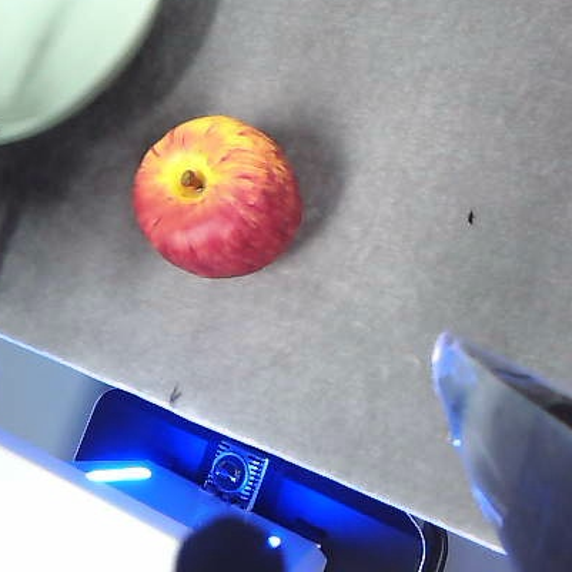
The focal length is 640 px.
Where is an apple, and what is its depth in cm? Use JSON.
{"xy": [217, 196], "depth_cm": 26.0}
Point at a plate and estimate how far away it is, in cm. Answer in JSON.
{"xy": [22, 10], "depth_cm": 40.7}
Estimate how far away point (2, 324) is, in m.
0.361
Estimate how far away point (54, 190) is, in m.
0.368
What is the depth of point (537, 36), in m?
0.294
